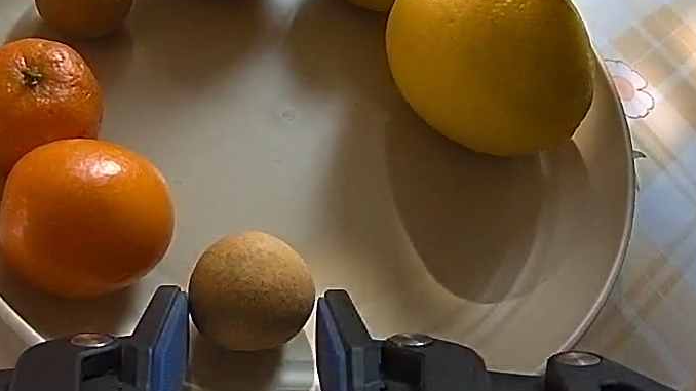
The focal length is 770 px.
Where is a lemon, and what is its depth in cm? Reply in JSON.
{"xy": [487, 43], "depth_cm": 18.2}
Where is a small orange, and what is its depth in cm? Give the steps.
Pixel: (87, 214)
Edge pixels: (1, 198), (170, 241)
Apparent size = √((170 - 1)² + (241 - 198)²) = 174 px
Actual size ≈ 3.8 cm
Depth = focal length × actual size / apparent size = 770 × 3.8 / 174 = 16.8 cm
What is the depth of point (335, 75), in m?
0.230
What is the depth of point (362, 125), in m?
0.220
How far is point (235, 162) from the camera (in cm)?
20.7
